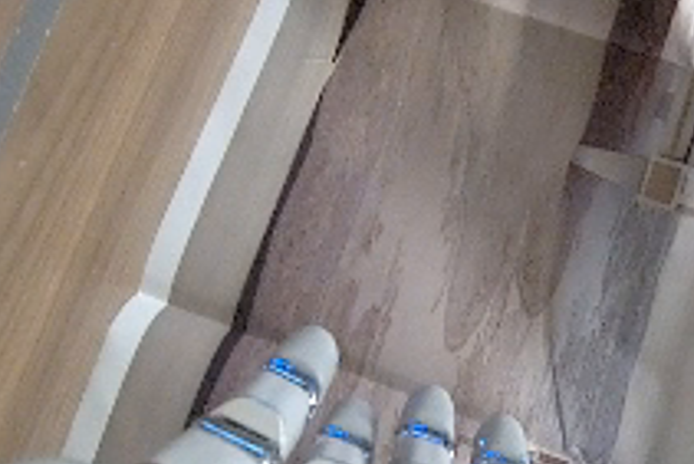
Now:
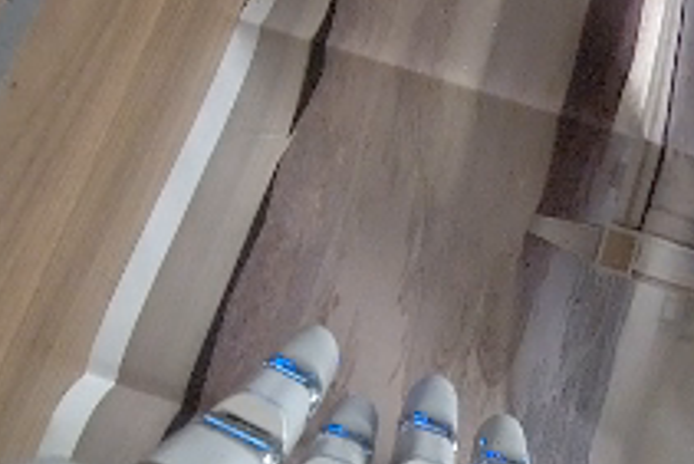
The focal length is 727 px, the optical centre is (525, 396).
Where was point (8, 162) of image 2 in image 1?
[73, 68]
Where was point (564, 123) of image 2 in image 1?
[611, 50]
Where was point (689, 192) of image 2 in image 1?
out of view
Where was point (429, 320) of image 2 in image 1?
[471, 250]
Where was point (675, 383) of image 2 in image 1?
out of view
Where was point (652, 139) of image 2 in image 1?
out of view
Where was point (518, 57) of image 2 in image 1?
out of view
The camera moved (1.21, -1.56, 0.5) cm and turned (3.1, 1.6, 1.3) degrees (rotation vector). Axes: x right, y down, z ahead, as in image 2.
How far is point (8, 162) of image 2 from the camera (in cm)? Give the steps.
In image 1: (73, 68)
Lens distortion: small, but non-square pixels can throw off triangulation
Depth by eye ~ 28.0 cm
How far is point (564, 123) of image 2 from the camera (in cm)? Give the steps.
In image 1: (611, 50)
Lens distortion: small, but non-square pixels can throw off triangulation
Depth by eye ~ 46.8 cm
